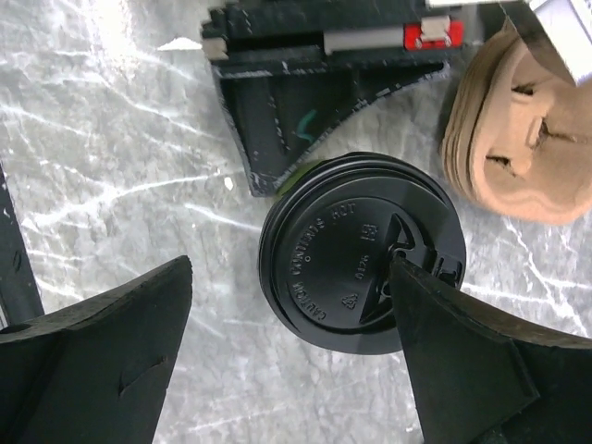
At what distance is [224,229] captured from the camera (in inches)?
10.03

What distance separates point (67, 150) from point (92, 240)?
0.060 m

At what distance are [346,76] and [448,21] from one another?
0.048 meters

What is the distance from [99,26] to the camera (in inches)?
8.10

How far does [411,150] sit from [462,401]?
208 millimetres

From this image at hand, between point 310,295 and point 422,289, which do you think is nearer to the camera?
point 422,289

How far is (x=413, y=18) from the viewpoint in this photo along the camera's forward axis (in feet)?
0.411

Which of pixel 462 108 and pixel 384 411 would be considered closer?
pixel 462 108

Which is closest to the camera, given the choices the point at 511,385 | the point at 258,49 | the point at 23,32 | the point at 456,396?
the point at 511,385

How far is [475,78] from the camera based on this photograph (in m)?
0.201

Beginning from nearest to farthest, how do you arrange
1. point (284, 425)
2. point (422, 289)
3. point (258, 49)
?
point (422, 289), point (258, 49), point (284, 425)

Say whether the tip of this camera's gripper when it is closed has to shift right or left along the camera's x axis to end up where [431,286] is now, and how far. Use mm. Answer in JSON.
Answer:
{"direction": "right", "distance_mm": 44}

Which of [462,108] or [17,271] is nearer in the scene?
[462,108]

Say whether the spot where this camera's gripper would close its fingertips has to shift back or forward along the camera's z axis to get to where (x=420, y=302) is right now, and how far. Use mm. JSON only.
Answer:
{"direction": "back", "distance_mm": 39}

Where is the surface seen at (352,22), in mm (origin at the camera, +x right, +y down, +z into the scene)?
(18, -70, 128)

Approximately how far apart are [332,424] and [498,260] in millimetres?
206

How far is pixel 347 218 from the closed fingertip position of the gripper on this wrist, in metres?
0.034

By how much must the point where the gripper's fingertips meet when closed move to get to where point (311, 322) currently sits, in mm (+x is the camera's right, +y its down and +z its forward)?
(9, 31, 26)

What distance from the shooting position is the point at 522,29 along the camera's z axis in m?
0.134

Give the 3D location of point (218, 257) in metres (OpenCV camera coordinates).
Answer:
(-0.060, 0.027, 0.260)

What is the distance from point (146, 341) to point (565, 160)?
0.859ft

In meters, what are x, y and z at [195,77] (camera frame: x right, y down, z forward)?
(-0.066, -0.088, 0.223)

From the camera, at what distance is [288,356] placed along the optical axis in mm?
296

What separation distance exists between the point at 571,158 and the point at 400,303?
18.2cm

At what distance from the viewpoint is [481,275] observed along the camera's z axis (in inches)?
12.15

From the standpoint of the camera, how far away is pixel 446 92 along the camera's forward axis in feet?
0.837

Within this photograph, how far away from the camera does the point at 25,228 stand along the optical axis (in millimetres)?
230
